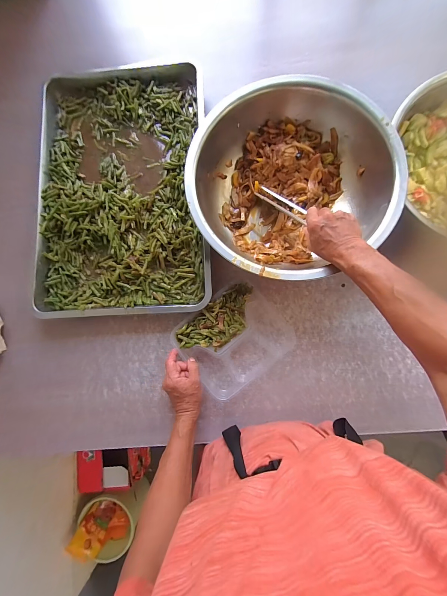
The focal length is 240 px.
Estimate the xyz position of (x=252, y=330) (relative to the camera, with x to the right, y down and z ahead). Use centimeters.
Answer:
(6.2, 6.9, 51.9)

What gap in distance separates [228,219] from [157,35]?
79.7cm

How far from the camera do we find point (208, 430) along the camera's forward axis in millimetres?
505

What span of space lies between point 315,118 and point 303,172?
0.352 feet

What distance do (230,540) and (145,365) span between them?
364mm

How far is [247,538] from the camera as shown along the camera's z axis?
0.218m

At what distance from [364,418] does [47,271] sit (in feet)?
2.427

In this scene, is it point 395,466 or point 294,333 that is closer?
point 395,466

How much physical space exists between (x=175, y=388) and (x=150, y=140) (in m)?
0.565

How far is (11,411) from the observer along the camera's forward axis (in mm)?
558

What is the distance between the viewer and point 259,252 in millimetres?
529

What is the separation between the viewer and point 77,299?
0.526 meters

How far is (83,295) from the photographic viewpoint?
0.529 m

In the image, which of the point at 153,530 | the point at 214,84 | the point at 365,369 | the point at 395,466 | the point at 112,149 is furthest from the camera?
the point at 214,84

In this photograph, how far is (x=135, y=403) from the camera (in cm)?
51.9

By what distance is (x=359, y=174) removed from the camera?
0.503 m

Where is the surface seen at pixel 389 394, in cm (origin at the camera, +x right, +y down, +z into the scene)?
(33.8, 19.7, 48.9)

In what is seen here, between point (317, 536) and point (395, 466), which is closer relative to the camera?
point (317, 536)

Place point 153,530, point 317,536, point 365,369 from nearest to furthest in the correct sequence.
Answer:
point 317,536, point 153,530, point 365,369

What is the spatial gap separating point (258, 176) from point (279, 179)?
0.048 metres

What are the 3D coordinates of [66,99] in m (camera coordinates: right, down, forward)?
(-0.381, -0.482, 0.582)

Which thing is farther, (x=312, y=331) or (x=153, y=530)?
(x=312, y=331)

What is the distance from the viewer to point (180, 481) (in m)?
0.376
